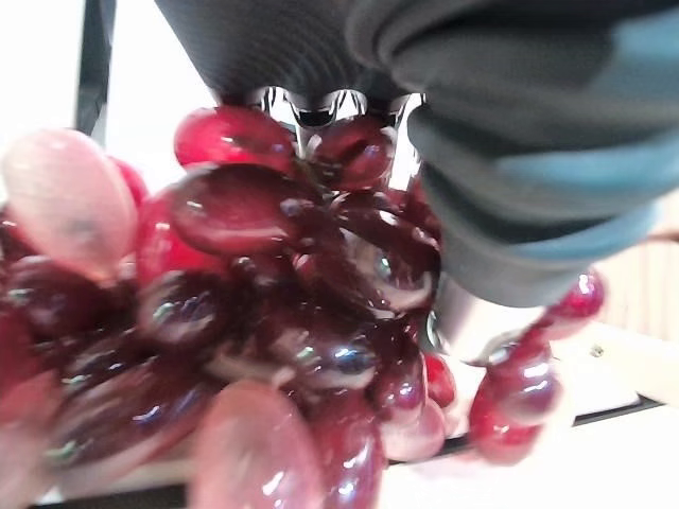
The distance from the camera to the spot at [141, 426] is 72 mm.
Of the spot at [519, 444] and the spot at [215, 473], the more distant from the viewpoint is the spot at [519, 444].
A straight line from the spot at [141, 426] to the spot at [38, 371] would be 30 mm long.
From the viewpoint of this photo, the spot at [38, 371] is 78 mm away.
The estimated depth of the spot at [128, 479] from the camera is 76 mm.
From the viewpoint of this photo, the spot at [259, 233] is 78 mm away.
